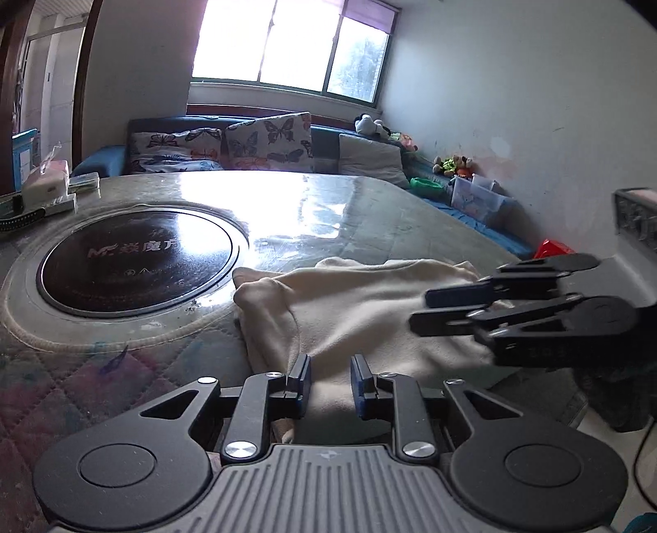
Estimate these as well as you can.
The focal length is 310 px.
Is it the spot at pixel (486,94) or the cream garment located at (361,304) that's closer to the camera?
the cream garment located at (361,304)
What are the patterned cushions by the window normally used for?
They are normally used to make a seat more comfortable to sit on or lean against.
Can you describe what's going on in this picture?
Black gripper jaws are held near a cream cloth on a covered table with a round dark plate set in it, while a blue sofa with cushions sits under a bright window behind.
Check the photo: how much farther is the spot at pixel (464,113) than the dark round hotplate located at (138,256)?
1.82 m
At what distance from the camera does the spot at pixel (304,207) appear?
0.46 m
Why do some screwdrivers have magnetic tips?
A magnetic tip holds a steel screw in place so it doesn't fall off while you line it up.
